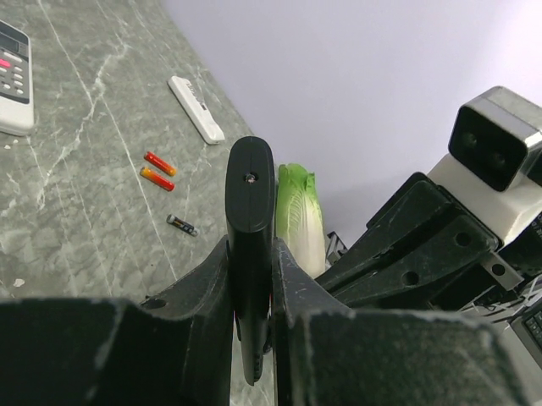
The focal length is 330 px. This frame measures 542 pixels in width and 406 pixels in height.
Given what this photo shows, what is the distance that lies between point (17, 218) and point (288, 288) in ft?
0.845

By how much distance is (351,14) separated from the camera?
0.671 metres

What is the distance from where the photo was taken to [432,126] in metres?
0.689

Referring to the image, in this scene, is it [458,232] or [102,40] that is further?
[102,40]

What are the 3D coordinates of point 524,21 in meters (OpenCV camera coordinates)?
(0.463, -0.334, 0.598)

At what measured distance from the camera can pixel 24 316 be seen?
0.110 ft

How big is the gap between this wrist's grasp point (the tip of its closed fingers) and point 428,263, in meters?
0.093

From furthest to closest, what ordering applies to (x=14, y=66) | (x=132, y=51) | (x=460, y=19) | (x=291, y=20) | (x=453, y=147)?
(x=291, y=20)
(x=460, y=19)
(x=132, y=51)
(x=14, y=66)
(x=453, y=147)

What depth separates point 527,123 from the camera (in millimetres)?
157

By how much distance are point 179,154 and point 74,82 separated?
152 millimetres

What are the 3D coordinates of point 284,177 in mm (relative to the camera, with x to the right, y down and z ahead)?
(30, -55, 657)

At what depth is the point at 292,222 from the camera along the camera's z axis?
1.791 feet

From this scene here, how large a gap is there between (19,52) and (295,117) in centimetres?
54.1

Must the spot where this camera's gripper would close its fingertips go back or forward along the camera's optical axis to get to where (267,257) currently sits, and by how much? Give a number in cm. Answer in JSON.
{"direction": "back", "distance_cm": 4.9}

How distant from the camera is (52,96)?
345 millimetres

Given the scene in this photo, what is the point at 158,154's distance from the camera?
0.435 meters

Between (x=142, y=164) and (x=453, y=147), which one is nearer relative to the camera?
(x=453, y=147)

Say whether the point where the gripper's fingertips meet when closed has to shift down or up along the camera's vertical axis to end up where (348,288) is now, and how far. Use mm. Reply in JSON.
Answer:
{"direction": "down", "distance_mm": 26}

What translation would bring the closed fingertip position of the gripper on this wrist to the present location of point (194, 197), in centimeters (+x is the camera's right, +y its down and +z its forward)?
(-9.6, -2.8, 29.9)

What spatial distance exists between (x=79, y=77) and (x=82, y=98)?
35 mm

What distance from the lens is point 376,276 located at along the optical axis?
0.176m

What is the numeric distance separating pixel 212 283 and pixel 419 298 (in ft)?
0.447

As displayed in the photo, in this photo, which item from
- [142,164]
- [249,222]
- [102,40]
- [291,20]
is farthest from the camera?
[291,20]

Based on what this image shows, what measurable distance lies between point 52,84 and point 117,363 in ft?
1.351

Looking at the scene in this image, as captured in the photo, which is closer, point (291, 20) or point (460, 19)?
point (460, 19)

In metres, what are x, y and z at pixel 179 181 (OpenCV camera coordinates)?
(-0.120, -0.032, 0.442)

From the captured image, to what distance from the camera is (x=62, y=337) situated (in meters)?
0.032
